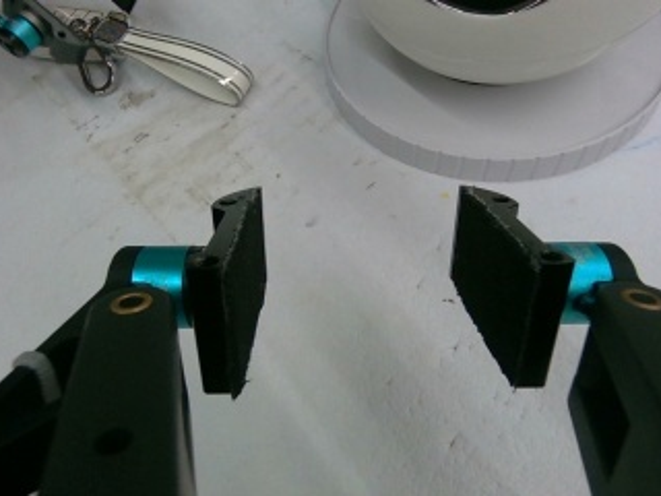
> The surface at (593, 364) — depth, in centimeters?
The camera is 7.7 cm from the surface at (593, 364).
> Estimate depth: the surface at (238, 158). Answer in centimeters.
Around 22.1 cm.
> farther from camera: the surface at (5, 251) or the surface at (244, 286)?
The surface at (5, 251) is deeper.
> What's the z-distance of the surface at (651, 325) from the camera, in centimeters?
I'd estimate 6.8 cm.
> The surface at (651, 325) is how far from the surface at (143, 282), in centimeters?
~8.4 cm
